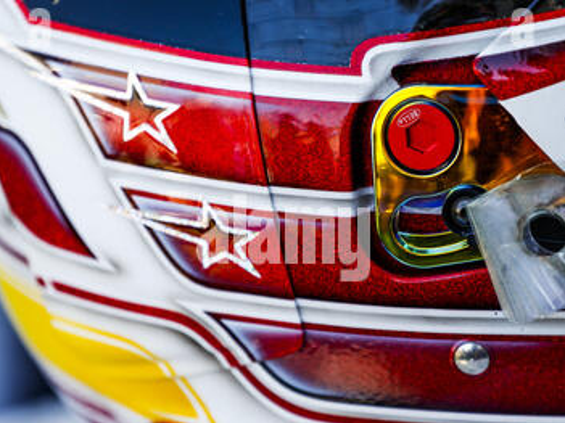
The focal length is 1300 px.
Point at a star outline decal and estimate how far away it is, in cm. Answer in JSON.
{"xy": [200, 242], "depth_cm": 38.2}
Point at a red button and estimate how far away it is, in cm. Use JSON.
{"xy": [422, 139], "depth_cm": 37.0}
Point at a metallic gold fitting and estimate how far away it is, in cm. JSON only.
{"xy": [440, 168], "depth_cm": 37.1}
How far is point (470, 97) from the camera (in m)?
0.366
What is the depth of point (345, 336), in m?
0.387
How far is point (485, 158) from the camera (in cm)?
36.9
